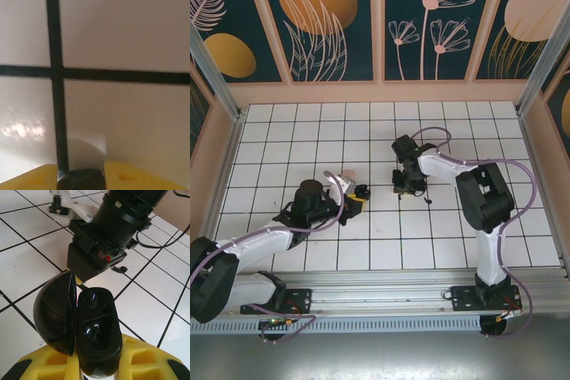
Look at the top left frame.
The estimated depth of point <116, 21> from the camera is 7.8 cm.
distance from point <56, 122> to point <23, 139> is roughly 1.4 cm
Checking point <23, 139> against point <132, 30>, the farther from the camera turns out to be point <23, 139>.
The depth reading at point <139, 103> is 8.7 cm.
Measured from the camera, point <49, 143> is 9.8 cm away.
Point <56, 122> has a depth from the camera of 9.4 cm.
